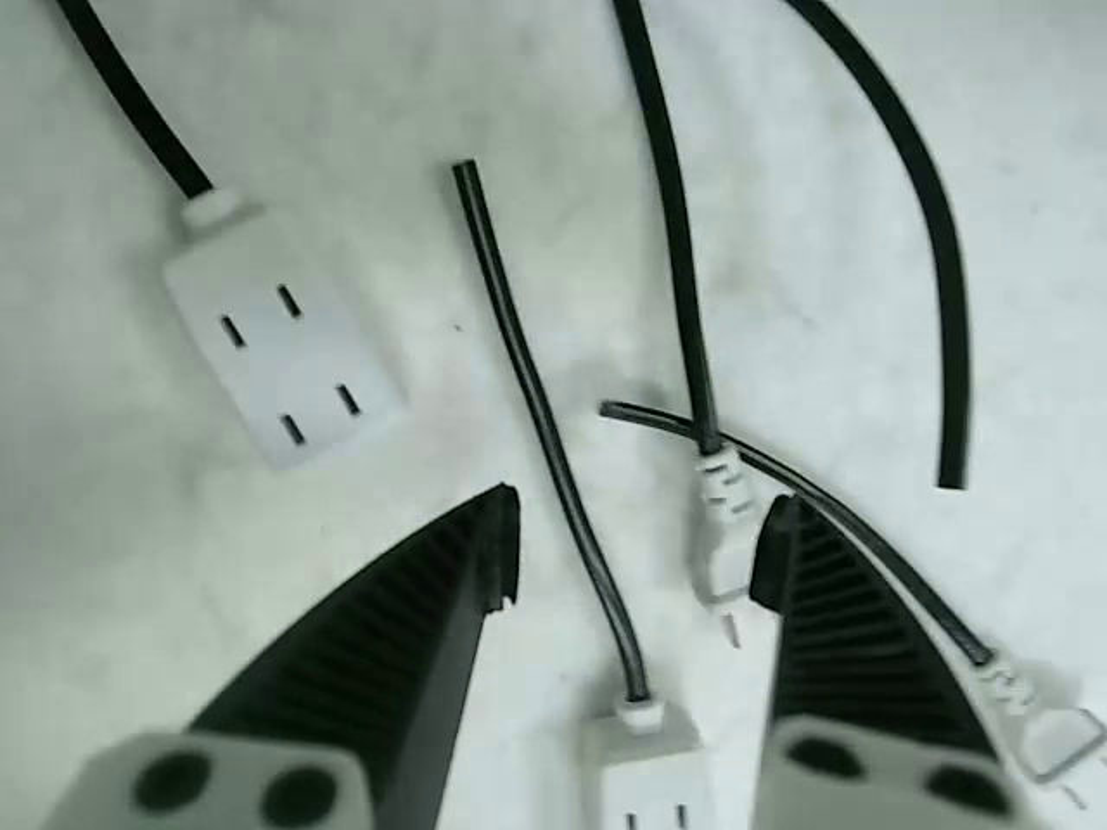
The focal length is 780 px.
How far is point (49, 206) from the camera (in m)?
0.161
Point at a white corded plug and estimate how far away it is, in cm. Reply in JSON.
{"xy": [1055, 742], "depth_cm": 21.8}
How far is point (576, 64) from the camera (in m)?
0.166
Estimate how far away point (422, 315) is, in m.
0.174
